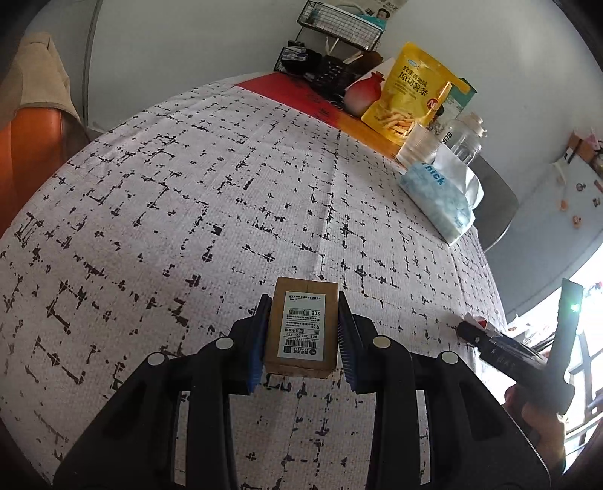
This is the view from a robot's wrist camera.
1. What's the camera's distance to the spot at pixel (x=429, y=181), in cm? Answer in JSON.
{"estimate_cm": 32.1}
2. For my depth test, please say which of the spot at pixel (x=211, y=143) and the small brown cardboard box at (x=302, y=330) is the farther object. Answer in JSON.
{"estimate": "spot at pixel (x=211, y=143)"}
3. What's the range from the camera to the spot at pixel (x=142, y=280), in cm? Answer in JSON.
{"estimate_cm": 11.5}
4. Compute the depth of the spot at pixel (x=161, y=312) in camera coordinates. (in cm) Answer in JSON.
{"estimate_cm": 11.1}
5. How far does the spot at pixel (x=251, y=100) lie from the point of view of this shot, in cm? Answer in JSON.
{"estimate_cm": 34.5}
